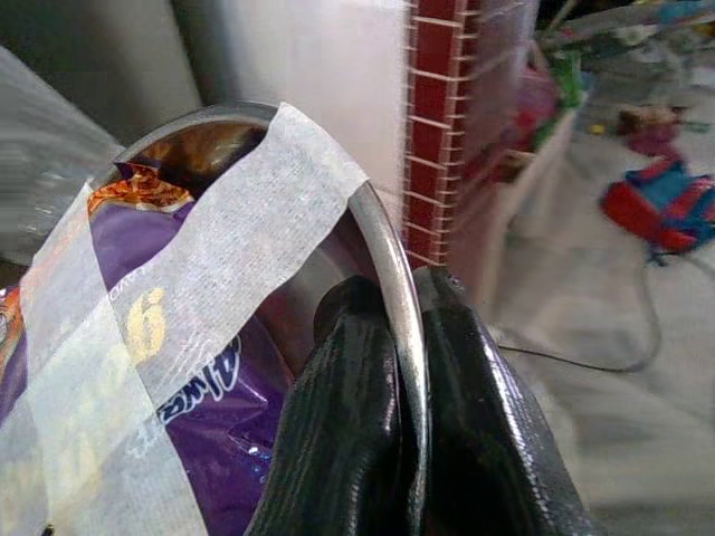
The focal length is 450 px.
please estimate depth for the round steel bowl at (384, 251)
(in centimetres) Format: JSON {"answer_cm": 8.3}
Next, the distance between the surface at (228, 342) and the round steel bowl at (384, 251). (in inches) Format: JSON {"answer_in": 1.7}
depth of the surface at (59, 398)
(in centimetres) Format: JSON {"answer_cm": 11.8}
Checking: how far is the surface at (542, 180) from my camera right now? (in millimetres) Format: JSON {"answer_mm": 1095}
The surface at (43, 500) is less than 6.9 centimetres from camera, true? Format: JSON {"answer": false}
